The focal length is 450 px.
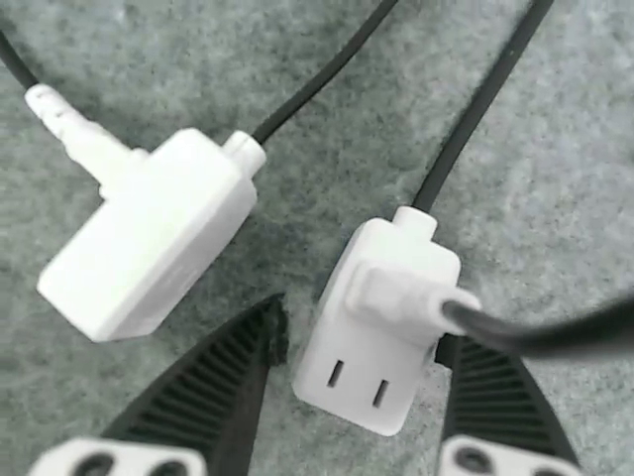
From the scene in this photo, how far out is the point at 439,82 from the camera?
0.135 m

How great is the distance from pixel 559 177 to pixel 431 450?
9.2 cm

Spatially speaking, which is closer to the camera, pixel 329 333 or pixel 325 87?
pixel 329 333

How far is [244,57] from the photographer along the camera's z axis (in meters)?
0.130

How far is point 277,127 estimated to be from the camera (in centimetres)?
12.3

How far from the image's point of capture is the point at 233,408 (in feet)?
0.294

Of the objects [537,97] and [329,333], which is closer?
[329,333]

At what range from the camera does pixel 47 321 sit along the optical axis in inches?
4.98

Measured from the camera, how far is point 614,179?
140 mm

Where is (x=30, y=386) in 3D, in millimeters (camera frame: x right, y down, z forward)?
(-79, 43, 127)

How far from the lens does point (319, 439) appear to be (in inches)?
5.25

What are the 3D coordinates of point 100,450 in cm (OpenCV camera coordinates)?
(-3.4, 3.5, 7.3)

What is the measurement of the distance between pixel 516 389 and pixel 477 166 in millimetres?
70

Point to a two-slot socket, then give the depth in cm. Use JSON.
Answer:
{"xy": [370, 337], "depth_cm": 10.7}

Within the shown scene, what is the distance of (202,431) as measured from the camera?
83mm

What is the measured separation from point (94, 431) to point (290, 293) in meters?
0.068

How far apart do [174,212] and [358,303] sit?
46 millimetres
